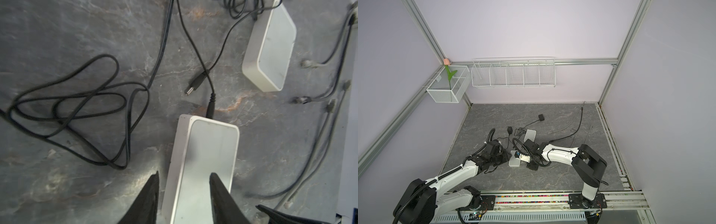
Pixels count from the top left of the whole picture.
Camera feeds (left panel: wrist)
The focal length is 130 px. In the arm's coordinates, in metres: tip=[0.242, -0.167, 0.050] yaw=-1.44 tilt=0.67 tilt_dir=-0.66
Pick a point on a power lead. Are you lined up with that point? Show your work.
Power lead: pixel (210, 108)
Going straight down, the gripper lands at: (161, 164)
Error right in the image ≈ 0.052 m
Error up in the image ≈ 0.052 m
Image right, in the arm's axes = (cos(yaw), sin(yaw)) = (cos(-1.44), sin(-1.44)) = (0.130, -0.991)
Image up, in the arm's axes = (-sin(yaw), cos(yaw)) = (0.991, 0.130)
Move = error right × image right + error up × image up = 0.052 × (0.130, -0.991) + 0.052 × (0.991, 0.130) = (0.058, -0.045) m
Goal = tip + move = (0.242, -0.167) + (0.058, -0.045) = (0.300, -0.212) m
Distance to move = √(0.058² + (-0.045)²) = 0.073 m
Lined up (within 0.02 m)? 0.073 ≥ 0.02, so no
